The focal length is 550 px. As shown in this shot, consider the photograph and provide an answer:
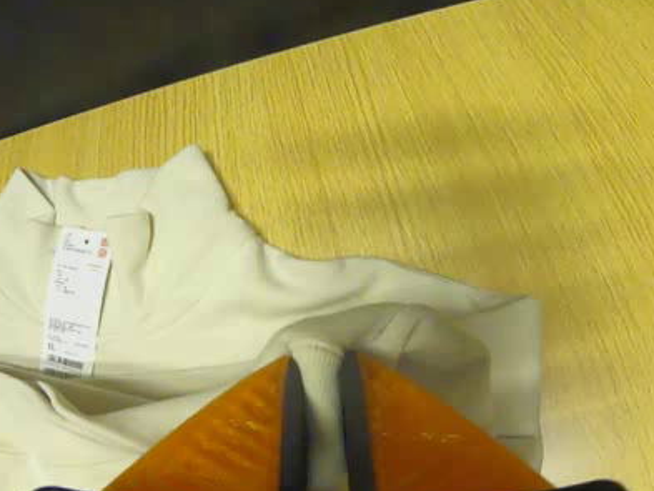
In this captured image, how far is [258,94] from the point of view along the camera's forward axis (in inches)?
13.52

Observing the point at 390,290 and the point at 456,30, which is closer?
the point at 390,290

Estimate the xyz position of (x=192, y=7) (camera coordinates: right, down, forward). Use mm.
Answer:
(-91, -176, 314)

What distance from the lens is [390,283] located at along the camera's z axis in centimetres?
27.2

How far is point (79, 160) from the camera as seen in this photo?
13.70 inches

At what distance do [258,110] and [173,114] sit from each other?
0.209 ft

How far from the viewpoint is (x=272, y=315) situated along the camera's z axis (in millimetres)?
272

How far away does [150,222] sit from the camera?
1.002 ft

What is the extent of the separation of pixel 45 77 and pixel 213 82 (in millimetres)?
131

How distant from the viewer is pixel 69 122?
0.37 meters

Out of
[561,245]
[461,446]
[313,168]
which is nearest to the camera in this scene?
[461,446]

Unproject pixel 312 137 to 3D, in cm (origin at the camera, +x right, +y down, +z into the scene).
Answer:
(-0.9, -7.5, 32.3)

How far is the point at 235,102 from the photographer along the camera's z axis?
13.54 inches

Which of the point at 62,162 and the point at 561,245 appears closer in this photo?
the point at 561,245

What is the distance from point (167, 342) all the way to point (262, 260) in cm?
7.4

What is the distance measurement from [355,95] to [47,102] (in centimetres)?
24.2

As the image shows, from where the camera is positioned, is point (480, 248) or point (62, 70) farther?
point (62, 70)

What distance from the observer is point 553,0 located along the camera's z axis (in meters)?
0.33

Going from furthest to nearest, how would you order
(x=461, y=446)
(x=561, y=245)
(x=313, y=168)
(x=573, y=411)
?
1. (x=313, y=168)
2. (x=561, y=245)
3. (x=573, y=411)
4. (x=461, y=446)

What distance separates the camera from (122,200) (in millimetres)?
316

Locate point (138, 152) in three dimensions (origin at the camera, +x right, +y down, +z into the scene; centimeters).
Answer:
(-12.8, -6.8, 34.2)

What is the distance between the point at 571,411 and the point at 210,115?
299 mm

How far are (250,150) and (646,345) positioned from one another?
0.26 meters
